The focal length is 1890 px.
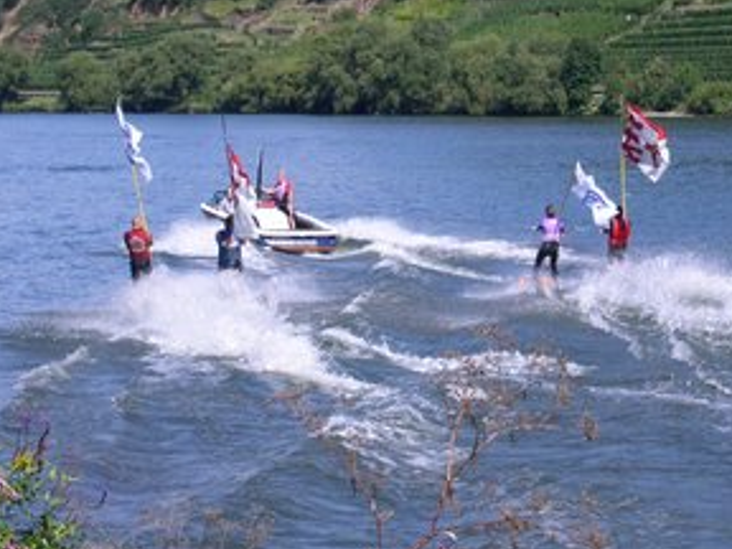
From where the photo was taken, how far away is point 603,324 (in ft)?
105

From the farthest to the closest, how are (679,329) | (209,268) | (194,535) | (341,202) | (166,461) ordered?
(341,202), (209,268), (679,329), (166,461), (194,535)

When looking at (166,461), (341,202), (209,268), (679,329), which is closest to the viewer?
(166,461)

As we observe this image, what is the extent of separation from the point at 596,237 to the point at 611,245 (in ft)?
39.3

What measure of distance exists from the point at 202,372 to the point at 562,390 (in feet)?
65.1

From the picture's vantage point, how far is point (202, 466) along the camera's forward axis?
21.1 m

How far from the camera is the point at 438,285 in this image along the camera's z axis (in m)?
39.3

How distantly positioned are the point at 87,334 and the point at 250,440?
10.4 metres

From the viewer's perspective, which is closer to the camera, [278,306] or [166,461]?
[166,461]

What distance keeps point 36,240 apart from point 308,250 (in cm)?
1043

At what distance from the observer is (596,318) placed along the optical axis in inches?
1291

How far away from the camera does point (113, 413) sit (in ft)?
79.8

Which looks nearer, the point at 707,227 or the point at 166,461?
the point at 166,461

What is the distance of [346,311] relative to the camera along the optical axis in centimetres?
3479

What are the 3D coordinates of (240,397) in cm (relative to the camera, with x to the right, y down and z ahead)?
(-168, 165, 2547)

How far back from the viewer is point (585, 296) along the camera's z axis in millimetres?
35722

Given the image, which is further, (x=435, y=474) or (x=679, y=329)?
(x=679, y=329)

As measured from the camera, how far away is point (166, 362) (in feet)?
93.9

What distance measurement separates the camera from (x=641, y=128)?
1452 inches

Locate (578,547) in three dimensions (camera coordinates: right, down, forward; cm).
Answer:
(186, 240, 1648)

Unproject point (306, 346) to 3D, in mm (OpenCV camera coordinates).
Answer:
(-935, 1139, 29792)

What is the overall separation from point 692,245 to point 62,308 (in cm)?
1753

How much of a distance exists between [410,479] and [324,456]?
1.52 meters
